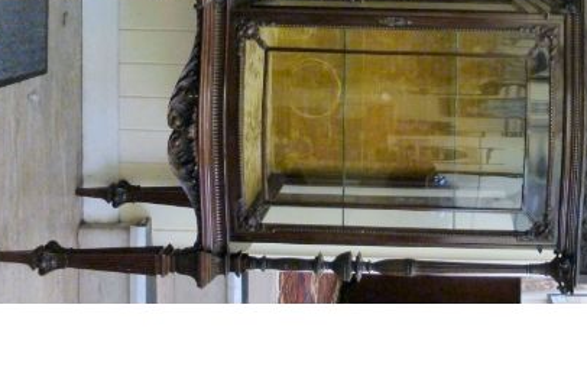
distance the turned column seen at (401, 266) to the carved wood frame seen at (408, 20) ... 0.65m
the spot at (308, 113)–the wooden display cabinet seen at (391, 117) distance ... 0.23m
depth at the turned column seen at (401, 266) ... 2.99m
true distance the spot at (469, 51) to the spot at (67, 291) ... 1.52m
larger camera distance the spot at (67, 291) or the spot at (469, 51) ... the spot at (67, 291)
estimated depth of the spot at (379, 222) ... 3.08m
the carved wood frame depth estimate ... 2.94m
